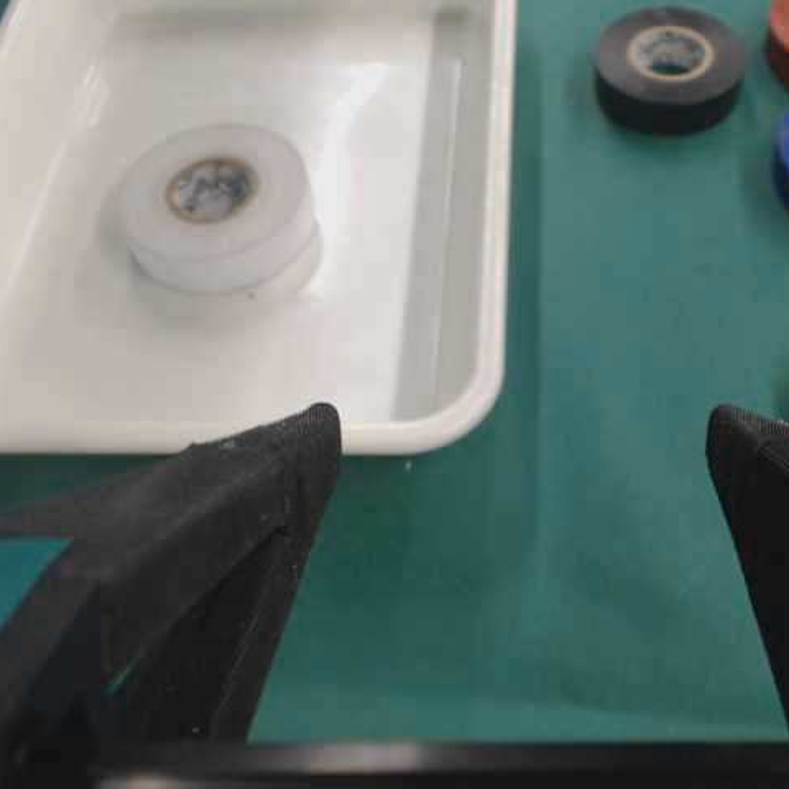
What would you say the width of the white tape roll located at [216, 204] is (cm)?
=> 7cm
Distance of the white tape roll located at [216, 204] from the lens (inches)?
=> 17in
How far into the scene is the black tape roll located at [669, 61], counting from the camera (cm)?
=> 47cm
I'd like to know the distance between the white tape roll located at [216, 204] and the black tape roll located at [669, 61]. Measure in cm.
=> 21cm
